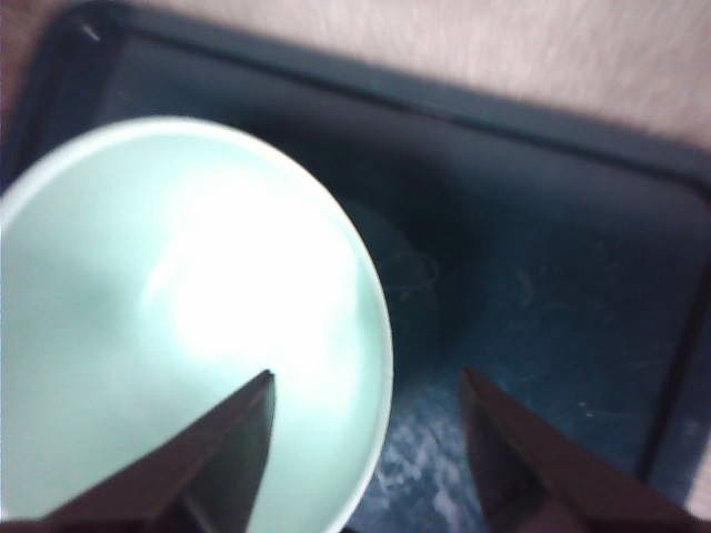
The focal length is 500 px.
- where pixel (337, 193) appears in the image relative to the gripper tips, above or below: above
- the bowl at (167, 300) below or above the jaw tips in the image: above
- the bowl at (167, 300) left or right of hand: left
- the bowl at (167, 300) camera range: 176 mm
